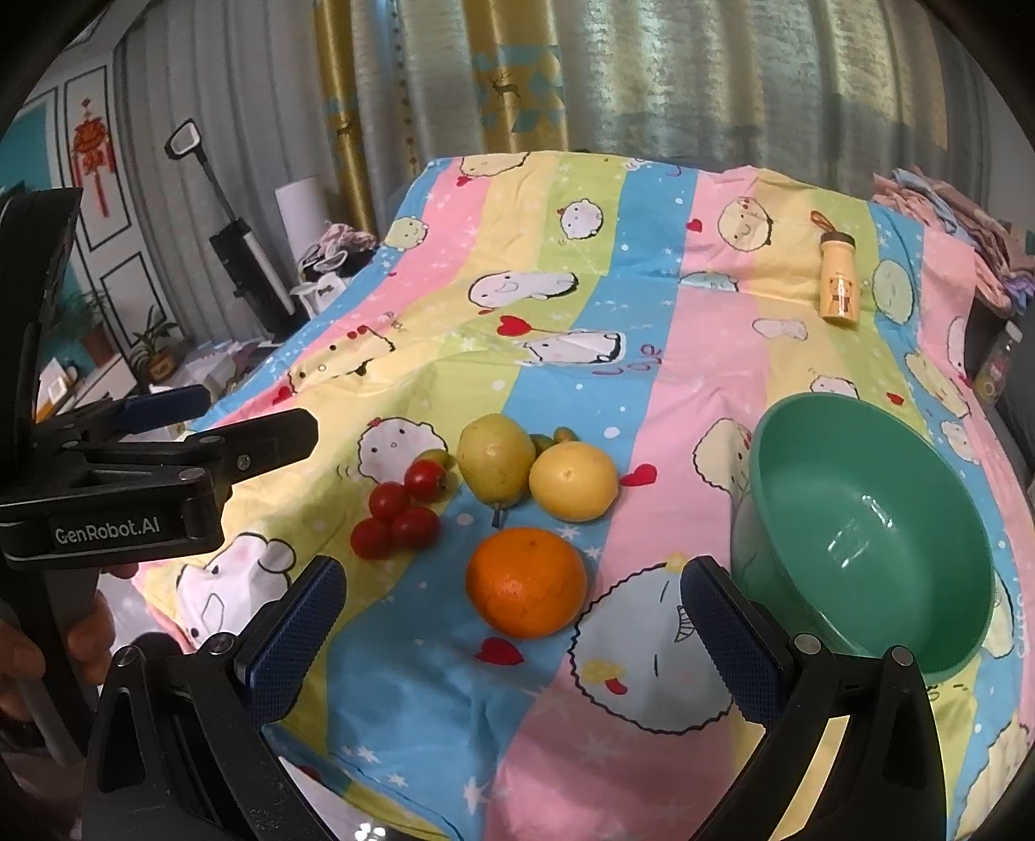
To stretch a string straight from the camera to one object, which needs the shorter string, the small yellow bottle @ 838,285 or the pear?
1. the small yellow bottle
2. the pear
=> 2. the pear
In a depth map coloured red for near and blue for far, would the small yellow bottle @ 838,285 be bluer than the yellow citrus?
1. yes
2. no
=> 1. yes
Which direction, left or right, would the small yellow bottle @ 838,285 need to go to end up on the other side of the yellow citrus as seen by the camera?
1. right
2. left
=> 2. left
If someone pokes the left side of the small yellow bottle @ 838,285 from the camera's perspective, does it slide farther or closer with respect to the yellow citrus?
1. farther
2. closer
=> 1. farther
